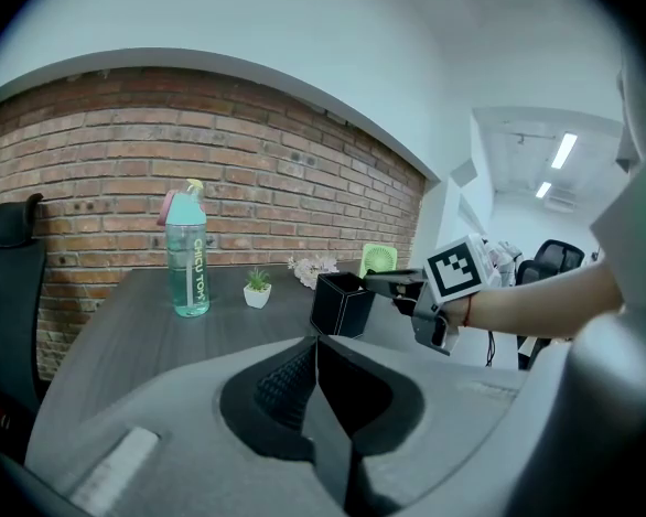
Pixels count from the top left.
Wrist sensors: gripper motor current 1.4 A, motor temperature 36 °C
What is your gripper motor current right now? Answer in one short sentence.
My gripper motor current is 1.4 A.
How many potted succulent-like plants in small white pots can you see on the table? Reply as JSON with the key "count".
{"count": 1}
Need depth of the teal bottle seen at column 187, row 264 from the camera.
~26.0 centimeters.
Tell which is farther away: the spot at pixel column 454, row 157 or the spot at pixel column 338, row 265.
The spot at pixel column 454, row 157.
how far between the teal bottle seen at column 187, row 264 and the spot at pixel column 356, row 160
~82.0 centimeters.
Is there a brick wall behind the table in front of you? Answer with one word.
Yes
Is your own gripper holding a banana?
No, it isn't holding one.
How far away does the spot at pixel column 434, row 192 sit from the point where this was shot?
~113.1 centimeters.
